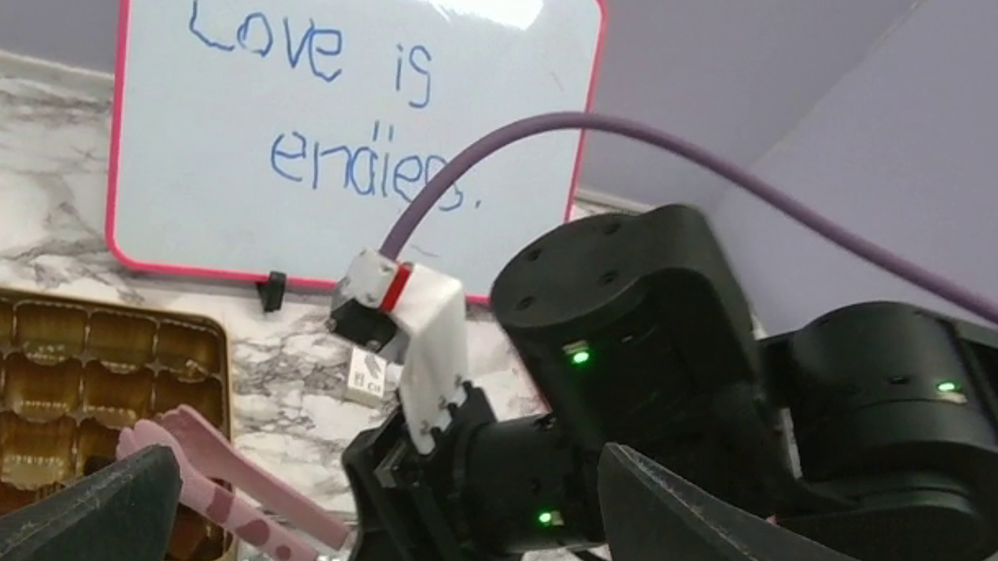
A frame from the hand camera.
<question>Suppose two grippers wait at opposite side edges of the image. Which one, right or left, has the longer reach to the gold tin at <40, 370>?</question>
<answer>right</answer>
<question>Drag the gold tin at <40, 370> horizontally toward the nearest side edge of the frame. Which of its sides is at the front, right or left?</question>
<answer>left</answer>
